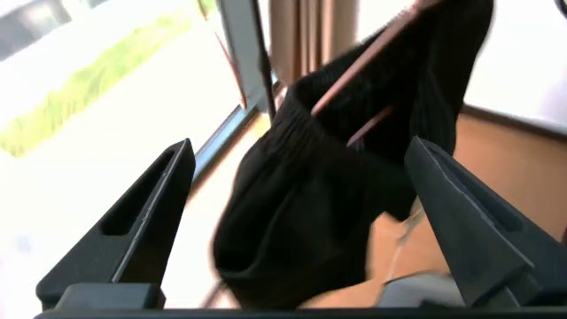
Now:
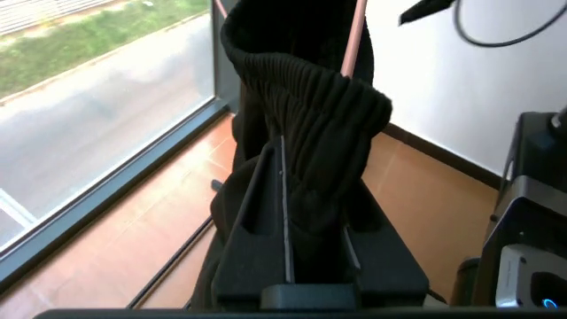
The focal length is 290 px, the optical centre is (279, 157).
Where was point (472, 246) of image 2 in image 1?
[550, 220]
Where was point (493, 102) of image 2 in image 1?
out of view
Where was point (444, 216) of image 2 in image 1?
[510, 189]
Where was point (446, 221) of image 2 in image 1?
[514, 193]
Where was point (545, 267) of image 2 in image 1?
out of view
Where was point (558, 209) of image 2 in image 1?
out of view
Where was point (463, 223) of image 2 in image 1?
[536, 194]
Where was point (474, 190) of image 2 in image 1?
[546, 152]
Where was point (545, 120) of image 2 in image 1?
out of view
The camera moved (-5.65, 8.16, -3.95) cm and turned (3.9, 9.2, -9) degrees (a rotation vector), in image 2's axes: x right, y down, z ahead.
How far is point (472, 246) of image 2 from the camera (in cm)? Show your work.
Match in image 1: (550, 220)
Lens distortion: too large to triangulate
Depth by eye: about 140.5 cm
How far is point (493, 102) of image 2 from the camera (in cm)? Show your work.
Match in image 1: out of view, so can't triangulate
Depth by eye: about 137.3 cm
